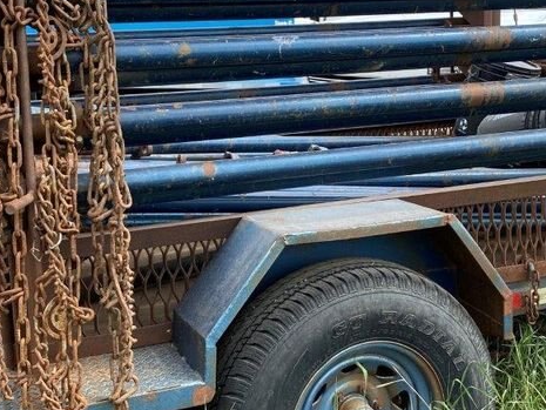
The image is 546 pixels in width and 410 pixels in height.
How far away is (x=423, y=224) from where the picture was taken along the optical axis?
3.01m

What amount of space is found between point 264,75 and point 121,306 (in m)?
0.99

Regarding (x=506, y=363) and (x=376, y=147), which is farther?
(x=506, y=363)

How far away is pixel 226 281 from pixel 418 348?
680 mm

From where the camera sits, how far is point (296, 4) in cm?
307

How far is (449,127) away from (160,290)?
248 centimetres

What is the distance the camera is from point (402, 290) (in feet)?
9.69

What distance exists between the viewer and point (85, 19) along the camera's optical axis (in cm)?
253

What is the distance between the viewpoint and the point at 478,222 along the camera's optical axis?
3506mm

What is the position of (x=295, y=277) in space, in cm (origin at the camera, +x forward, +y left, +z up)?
(292, -7, -23)

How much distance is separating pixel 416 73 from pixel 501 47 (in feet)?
9.14

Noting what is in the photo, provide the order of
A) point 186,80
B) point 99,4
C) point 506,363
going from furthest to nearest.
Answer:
point 506,363, point 186,80, point 99,4

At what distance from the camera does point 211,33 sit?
3617 mm

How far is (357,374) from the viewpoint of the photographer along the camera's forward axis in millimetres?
3014

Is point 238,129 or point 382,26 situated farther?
point 382,26

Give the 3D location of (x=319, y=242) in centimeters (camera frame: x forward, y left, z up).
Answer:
(291, -15, -12)

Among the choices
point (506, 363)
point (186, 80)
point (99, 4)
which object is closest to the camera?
point (99, 4)

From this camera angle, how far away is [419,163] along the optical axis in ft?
10.7

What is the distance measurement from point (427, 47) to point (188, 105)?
89cm

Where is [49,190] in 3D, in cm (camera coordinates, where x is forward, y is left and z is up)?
(249, 60, 4)

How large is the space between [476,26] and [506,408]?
1.46 meters

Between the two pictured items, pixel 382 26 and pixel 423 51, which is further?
pixel 382 26

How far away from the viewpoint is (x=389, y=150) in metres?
3.20
